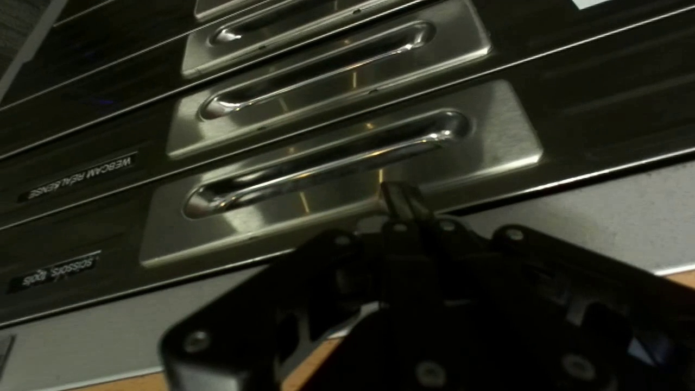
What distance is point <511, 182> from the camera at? 17.0 centimetres.
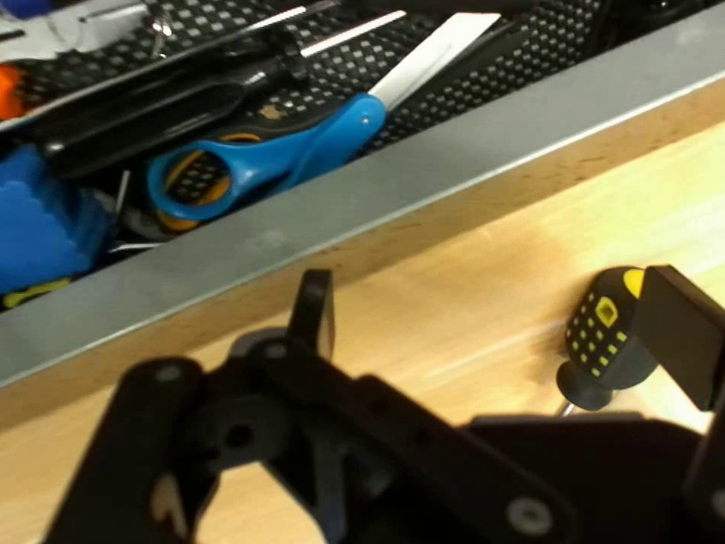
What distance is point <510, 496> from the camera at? 7.2 centimetres.
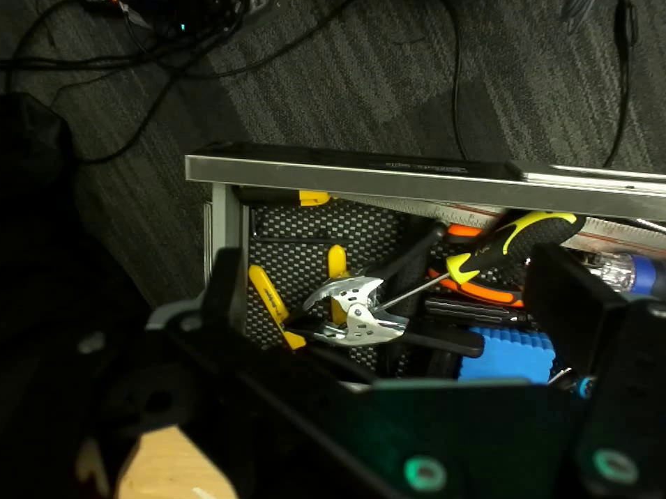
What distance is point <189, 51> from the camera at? 124.2 centimetres.
